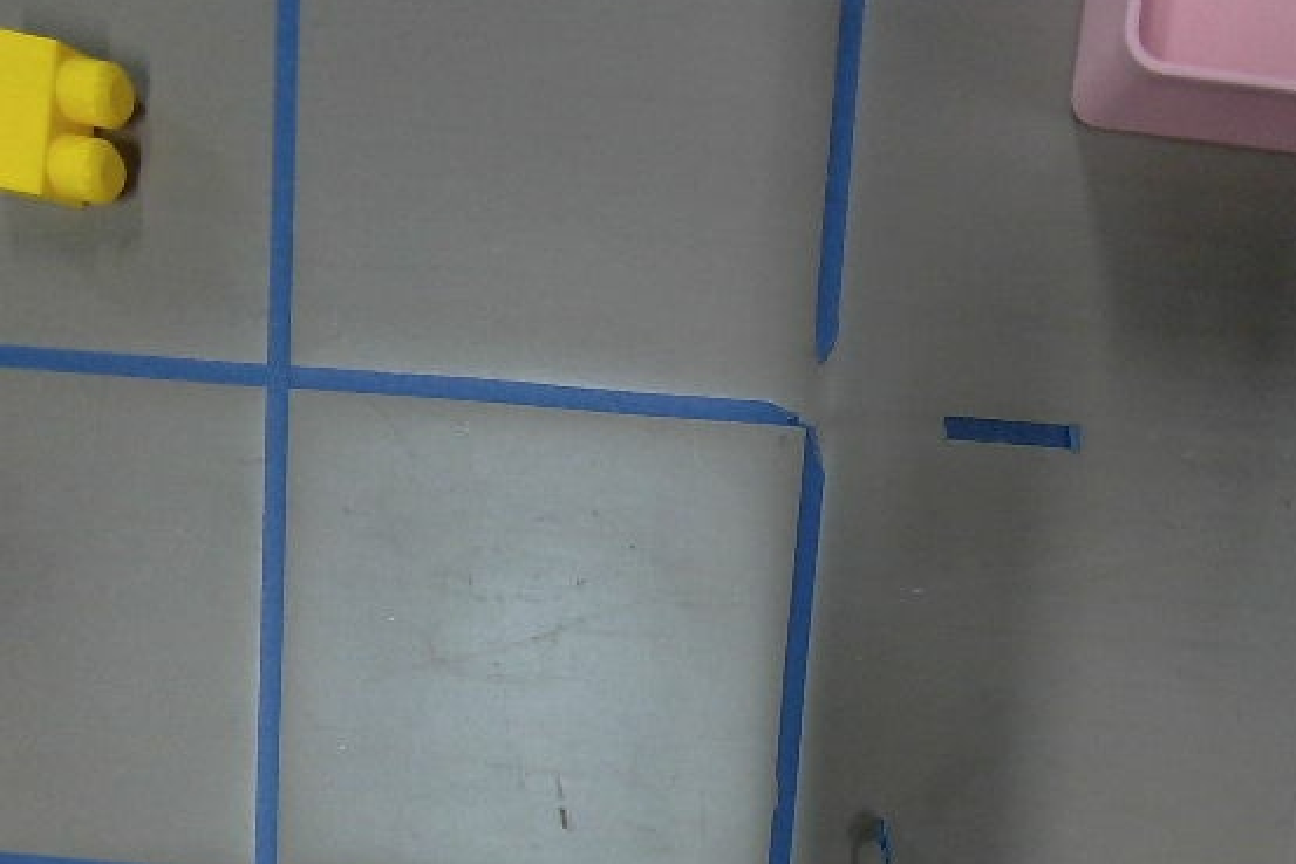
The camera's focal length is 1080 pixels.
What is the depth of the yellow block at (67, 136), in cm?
43.5
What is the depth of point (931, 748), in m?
0.498
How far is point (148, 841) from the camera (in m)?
0.507
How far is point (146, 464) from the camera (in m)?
0.483
